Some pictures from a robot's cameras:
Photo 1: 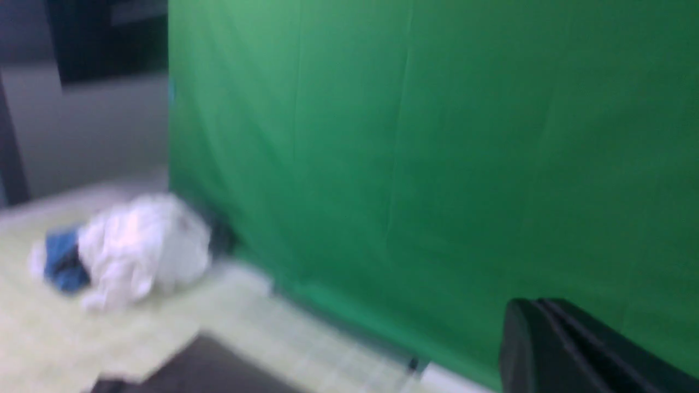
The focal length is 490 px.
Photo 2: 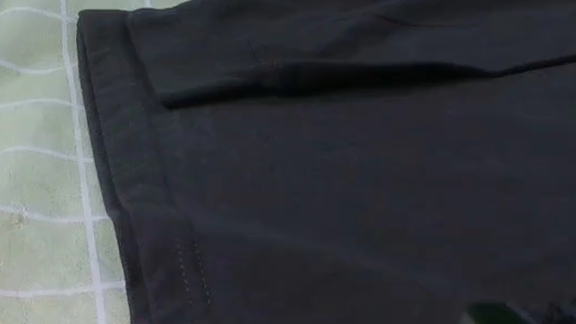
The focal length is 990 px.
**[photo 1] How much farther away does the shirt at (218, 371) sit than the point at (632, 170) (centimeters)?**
About 10.2 cm

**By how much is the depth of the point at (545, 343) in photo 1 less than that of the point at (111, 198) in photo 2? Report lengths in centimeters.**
30.2 cm

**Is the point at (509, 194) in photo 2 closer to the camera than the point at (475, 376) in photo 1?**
Yes

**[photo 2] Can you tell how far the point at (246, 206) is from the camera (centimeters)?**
About 38.8 cm

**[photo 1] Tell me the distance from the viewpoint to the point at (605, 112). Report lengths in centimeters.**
About 53.8 cm

